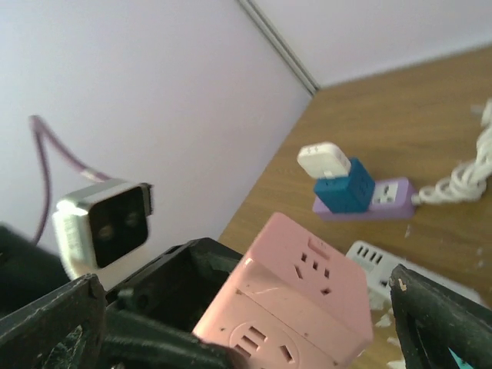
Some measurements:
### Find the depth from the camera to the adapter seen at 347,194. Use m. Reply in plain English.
The distance from the camera to the adapter seen at 347,194 is 0.41 m.

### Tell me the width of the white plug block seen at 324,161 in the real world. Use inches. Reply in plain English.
To grasp the white plug block seen at 324,161, the gripper must open about 3 in.

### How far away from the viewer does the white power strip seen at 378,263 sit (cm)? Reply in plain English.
Relative to the camera, the white power strip seen at 378,263 sits at a depth of 37 cm.

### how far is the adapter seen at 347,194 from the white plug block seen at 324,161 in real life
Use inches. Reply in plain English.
The Euclidean distance from the white plug block seen at 324,161 to the adapter seen at 347,194 measures 2 in.

